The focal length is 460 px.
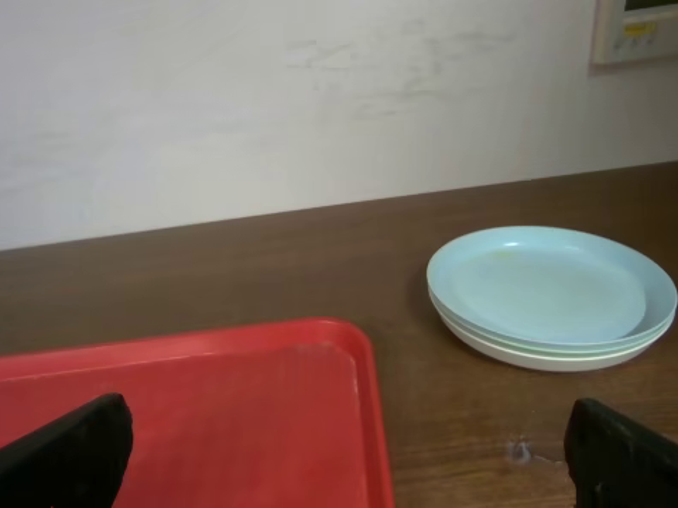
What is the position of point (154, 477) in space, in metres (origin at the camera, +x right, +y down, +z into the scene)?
(-0.113, 0.137, 0.281)

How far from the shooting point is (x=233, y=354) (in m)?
0.375

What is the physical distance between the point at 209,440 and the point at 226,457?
0.021 meters

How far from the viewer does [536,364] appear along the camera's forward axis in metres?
0.308

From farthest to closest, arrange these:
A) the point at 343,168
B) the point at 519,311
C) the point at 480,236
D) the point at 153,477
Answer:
the point at 343,168 > the point at 480,236 > the point at 519,311 > the point at 153,477

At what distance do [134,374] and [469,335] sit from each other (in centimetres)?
26.4

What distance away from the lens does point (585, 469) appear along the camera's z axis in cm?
8.6

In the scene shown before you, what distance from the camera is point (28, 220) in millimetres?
629

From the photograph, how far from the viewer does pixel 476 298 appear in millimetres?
391

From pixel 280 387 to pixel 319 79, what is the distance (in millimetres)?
386

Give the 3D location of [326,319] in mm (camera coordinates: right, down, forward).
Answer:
(-10, 53, 373)

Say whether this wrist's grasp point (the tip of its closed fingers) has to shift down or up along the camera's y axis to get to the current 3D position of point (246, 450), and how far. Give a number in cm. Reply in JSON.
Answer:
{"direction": "down", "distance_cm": 9.0}

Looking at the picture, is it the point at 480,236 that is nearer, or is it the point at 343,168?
the point at 480,236

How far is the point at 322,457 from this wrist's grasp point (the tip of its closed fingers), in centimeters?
20.4

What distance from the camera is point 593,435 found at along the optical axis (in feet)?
0.275

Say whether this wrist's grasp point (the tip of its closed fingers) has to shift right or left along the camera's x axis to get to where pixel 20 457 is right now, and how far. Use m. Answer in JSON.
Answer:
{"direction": "left", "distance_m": 0.048}

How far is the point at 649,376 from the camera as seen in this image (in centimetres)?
30.0

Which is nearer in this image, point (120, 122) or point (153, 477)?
point (153, 477)

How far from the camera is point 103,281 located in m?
0.526

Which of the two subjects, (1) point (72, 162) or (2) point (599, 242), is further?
(1) point (72, 162)

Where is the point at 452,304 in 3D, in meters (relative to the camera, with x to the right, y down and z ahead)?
(0.096, 0.042, 0.385)

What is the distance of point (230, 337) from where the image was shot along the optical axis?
378 mm

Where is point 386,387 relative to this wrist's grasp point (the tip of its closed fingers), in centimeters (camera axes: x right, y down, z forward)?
(3.2, 6.0, 23.0)

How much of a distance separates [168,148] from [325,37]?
24.2cm

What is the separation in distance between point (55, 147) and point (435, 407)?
56.2cm

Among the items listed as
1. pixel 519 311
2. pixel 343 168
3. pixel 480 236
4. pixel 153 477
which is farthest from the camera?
pixel 343 168

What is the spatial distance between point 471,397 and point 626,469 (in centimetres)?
24.4
